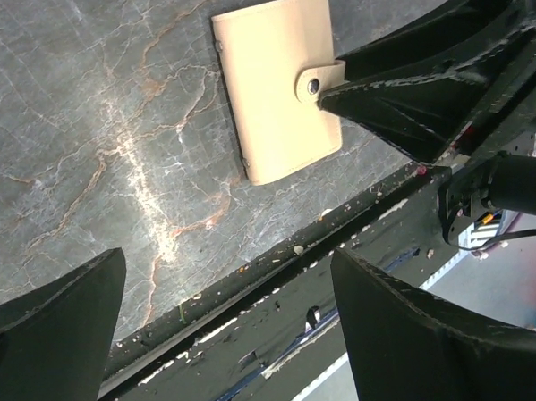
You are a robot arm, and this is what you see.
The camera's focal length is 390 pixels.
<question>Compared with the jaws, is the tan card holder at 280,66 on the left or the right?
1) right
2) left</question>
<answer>1)</answer>
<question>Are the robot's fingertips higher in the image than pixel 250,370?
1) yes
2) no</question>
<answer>1)</answer>
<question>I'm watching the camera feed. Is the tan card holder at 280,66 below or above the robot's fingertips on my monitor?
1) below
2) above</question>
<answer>2)</answer>
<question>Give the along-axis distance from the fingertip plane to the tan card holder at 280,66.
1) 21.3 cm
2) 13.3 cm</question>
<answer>2)</answer>
